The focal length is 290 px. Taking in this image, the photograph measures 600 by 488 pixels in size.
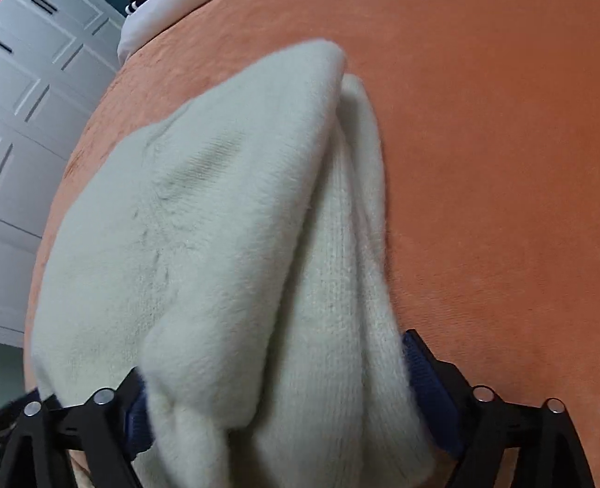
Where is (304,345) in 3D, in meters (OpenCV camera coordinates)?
(0.001, 0.029, 0.079)

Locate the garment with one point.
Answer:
(225, 250)

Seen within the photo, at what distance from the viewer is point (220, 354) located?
7.1cm

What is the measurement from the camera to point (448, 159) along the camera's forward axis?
0.390ft

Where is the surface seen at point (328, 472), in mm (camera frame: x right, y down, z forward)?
(9, 65, 63)

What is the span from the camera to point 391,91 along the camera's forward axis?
0.487ft

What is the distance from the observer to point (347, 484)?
63mm

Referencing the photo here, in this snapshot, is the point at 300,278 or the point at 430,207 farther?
the point at 430,207

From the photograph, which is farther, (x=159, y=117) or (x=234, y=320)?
(x=159, y=117)

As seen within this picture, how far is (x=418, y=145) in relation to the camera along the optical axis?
0.422 ft

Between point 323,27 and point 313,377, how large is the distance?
0.919 ft

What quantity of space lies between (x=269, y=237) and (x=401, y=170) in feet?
0.256

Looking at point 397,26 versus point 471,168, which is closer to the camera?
point 471,168

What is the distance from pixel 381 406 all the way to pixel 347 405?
1.2cm

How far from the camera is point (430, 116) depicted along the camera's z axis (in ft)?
0.432

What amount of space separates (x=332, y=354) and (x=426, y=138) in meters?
0.112

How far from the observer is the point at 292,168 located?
0.094 meters

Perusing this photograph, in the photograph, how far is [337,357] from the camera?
7.7 centimetres
